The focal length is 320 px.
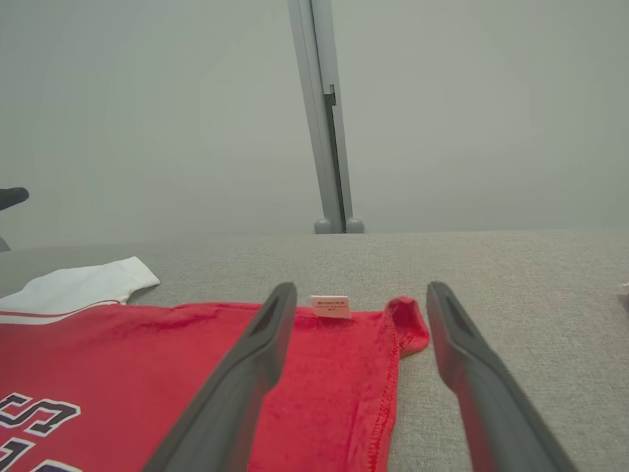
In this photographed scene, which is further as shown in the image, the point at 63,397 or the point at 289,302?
the point at 63,397

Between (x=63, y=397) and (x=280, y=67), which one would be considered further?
(x=280, y=67)

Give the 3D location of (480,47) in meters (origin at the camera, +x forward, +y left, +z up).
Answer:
(0.527, -0.275, 0.314)

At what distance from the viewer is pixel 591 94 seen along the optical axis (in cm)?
50.9

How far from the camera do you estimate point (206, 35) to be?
63.4 cm

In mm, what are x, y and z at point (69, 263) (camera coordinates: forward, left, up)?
(439, 309, -36)

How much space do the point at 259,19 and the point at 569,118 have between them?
1.879 feet

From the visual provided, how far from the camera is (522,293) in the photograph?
0.243 meters

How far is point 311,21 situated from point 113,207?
658mm

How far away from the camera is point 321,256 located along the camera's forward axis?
1.148 feet

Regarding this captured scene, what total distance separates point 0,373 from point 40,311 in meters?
0.082

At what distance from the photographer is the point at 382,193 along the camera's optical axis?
695mm

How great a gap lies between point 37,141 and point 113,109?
0.246 metres

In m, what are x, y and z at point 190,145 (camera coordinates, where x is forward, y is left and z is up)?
(0.750, 0.265, 0.192)

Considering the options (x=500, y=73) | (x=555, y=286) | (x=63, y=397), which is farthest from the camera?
(x=500, y=73)

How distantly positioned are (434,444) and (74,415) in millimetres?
218

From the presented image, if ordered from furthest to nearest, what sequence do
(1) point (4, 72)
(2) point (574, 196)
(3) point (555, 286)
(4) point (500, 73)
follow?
(1) point (4, 72)
(2) point (574, 196)
(4) point (500, 73)
(3) point (555, 286)

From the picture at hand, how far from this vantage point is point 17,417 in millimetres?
214

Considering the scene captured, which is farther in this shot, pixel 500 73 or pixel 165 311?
pixel 500 73

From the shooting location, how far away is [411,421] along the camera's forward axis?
0.164 m

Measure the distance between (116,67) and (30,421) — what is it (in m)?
0.700

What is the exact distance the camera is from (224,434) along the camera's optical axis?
58 millimetres

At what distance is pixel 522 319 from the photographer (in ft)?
0.712
